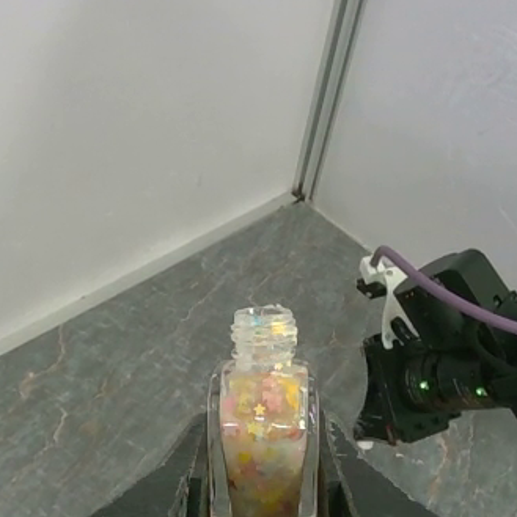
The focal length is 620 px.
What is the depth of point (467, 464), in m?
0.698
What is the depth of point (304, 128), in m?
0.894
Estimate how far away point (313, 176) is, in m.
0.959
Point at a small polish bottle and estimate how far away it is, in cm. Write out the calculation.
Location: (261, 398)
Edge pixels: (209, 434), (316, 434)
Size in pixels = 316 - 209 = 107 px
True size ≈ 1.9 cm
Distance = focal length × true size / size in pixels = 620 × 1.9 / 107 = 11.0 cm
